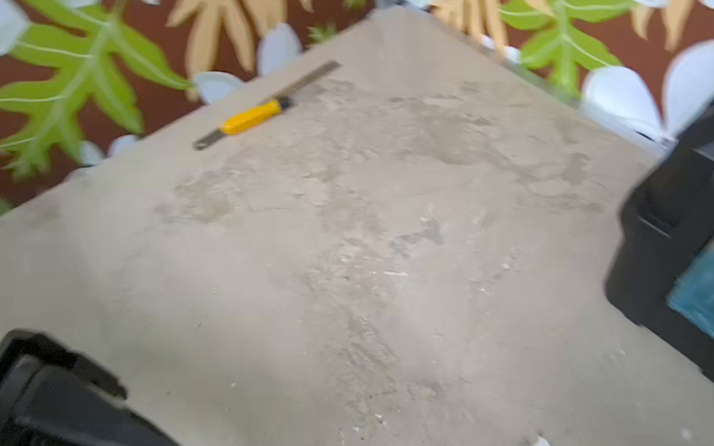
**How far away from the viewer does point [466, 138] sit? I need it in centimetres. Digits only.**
54.0

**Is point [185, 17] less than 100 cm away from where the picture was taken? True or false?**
True

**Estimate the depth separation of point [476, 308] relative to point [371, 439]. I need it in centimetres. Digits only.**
5.9

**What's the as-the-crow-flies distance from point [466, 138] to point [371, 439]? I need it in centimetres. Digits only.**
34.4

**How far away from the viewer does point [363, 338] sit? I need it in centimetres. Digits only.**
39.6

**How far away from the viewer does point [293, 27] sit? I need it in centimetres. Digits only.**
72.7

